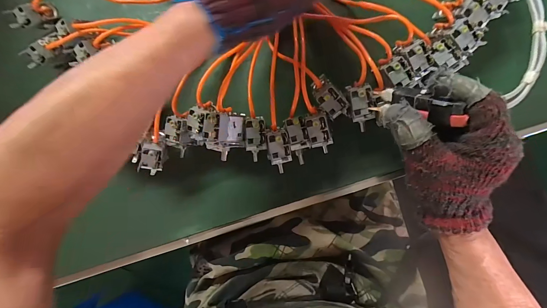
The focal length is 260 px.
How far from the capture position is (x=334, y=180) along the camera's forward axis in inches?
13.51

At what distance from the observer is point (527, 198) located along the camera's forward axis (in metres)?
0.97

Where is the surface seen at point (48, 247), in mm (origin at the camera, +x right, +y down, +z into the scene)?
(-164, 69, 193)

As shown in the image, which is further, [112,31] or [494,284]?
[112,31]

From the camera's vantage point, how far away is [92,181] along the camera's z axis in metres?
0.21

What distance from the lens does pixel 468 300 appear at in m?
0.27

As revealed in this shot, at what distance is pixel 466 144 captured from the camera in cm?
22.0

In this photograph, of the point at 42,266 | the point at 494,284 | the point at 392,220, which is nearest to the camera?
the point at 42,266

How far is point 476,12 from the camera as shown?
0.897 feet

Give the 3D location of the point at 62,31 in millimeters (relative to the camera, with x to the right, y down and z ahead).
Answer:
(-287, -166, 358)

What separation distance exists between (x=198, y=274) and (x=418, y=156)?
363mm

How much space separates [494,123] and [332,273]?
0.868 ft

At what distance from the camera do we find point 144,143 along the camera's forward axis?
32.0cm

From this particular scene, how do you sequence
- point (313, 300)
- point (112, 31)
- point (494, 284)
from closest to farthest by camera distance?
point (494, 284)
point (313, 300)
point (112, 31)

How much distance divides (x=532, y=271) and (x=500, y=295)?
1076 mm

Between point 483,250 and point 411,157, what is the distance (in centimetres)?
11.7

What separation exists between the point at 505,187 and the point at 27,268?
53.15 inches

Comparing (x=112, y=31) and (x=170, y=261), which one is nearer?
(x=112, y=31)

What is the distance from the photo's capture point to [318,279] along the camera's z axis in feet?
1.21

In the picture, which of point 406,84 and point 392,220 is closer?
point 406,84

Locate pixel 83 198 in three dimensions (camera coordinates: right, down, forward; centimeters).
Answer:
(-14.8, 3.5, 20.6)

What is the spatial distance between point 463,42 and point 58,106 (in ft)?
1.21

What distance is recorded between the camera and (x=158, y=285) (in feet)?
3.77
